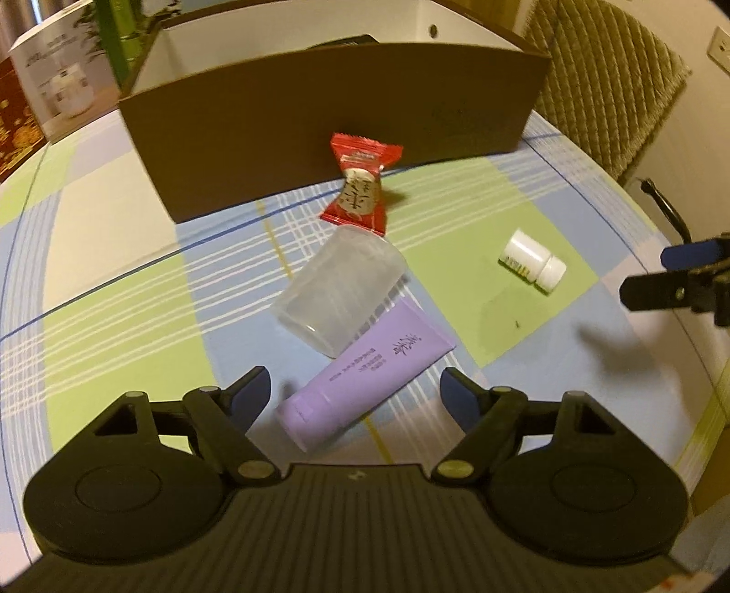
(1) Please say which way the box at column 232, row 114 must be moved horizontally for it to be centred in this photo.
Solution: Right.
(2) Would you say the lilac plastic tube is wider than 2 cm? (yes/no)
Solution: Yes.
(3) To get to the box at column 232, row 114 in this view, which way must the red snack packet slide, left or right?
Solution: Left.
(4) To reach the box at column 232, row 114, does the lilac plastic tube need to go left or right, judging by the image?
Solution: Left.
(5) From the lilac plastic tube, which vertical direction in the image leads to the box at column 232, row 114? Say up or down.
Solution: Up.
